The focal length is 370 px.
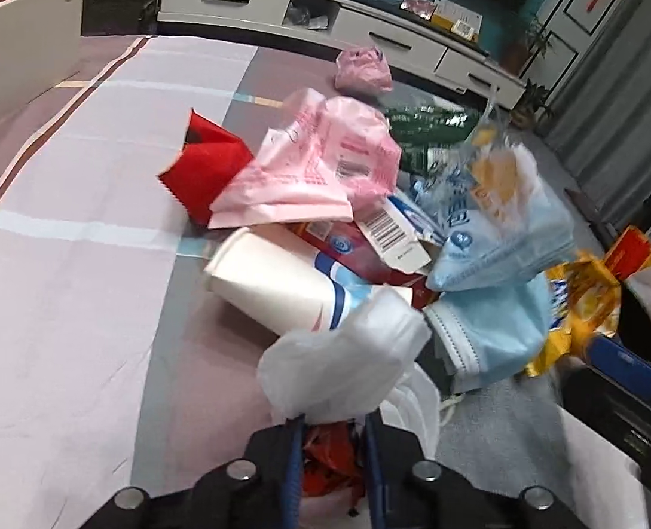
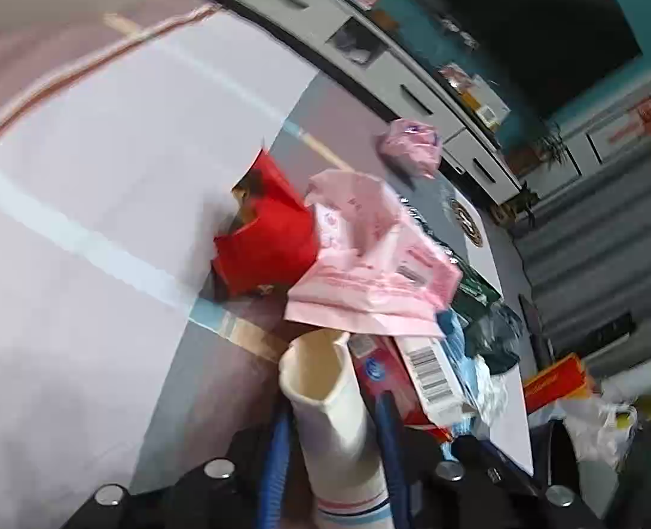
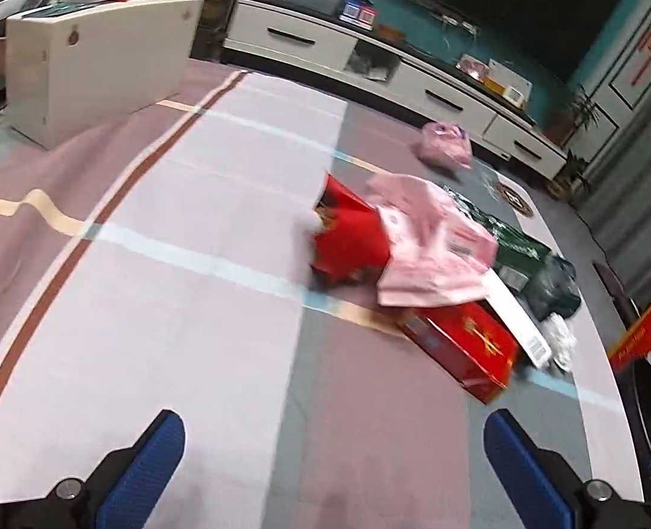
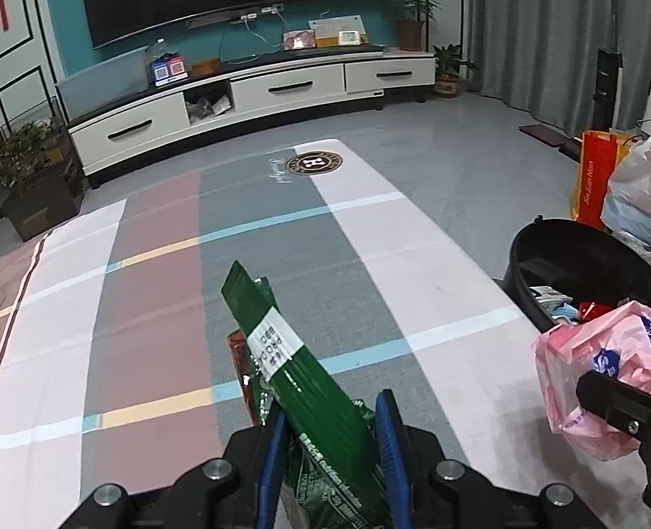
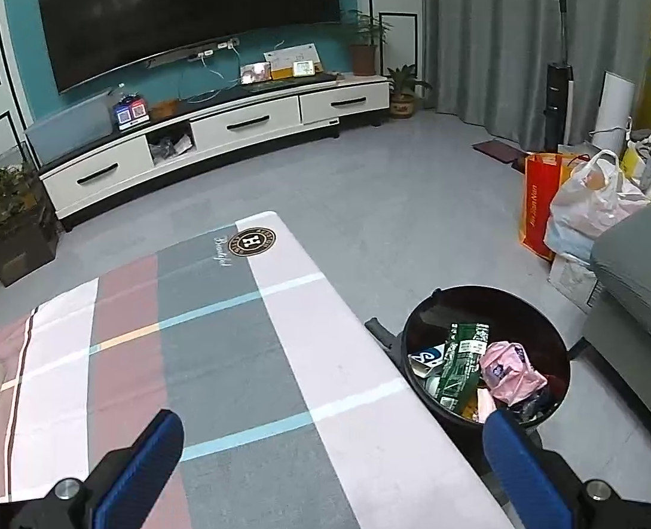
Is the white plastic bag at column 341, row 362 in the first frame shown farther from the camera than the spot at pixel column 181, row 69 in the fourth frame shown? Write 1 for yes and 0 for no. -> 0
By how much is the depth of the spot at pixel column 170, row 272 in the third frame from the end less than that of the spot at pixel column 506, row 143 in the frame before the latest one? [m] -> 1.421 meters.
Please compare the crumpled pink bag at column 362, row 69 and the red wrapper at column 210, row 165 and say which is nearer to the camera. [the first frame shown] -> The red wrapper.
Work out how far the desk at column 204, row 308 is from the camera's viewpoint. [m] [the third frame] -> 0.203 meters.
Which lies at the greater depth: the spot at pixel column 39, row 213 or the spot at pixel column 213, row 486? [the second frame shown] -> The spot at pixel column 39, row 213.
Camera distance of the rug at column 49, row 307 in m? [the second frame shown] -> 0.121 meters.
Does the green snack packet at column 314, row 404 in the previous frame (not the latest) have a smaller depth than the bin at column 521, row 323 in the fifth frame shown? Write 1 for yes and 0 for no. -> 1
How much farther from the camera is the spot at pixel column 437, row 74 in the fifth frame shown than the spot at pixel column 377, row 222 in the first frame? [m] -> 2.198 meters.
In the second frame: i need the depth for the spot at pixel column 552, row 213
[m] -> 2.424 meters.
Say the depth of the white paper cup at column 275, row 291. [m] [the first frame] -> 0.150 meters.
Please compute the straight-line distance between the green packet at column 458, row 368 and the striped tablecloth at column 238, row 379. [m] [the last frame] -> 0.264 meters.
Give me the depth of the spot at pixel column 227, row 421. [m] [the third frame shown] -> 0.164 meters.
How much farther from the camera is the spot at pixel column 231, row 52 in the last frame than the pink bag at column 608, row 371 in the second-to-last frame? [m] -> 1.712 meters.
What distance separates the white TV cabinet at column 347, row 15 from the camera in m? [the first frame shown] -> 1.496 meters.
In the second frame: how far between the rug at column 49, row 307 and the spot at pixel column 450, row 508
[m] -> 0.158 meters.
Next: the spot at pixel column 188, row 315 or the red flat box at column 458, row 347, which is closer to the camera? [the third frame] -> The spot at pixel column 188, row 315.
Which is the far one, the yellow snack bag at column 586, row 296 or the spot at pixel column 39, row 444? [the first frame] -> The yellow snack bag at column 586, row 296.
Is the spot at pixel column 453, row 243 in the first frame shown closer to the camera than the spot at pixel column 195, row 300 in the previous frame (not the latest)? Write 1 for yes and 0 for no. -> 1
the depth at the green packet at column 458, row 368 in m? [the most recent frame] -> 0.411 meters.
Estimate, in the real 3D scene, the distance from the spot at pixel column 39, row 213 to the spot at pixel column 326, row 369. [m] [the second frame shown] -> 0.150 meters.
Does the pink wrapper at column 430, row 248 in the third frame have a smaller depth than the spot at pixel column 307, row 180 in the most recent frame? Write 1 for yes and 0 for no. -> 1
